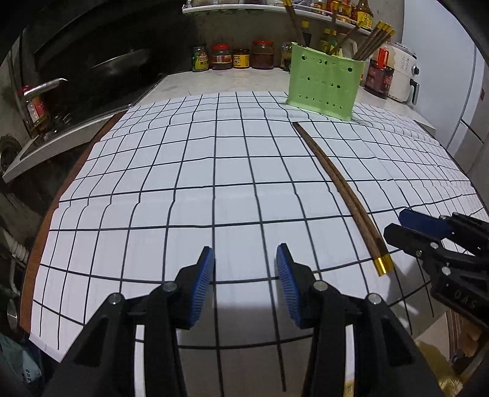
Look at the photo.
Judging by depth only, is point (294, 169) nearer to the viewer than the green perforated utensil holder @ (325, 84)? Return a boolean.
true
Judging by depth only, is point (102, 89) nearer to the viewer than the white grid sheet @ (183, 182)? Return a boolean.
false
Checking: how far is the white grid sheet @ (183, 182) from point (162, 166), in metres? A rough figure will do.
0.05 m
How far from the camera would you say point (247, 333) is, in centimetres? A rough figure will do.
10 cm
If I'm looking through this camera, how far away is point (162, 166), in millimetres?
206 mm
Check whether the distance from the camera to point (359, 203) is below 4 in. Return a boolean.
false
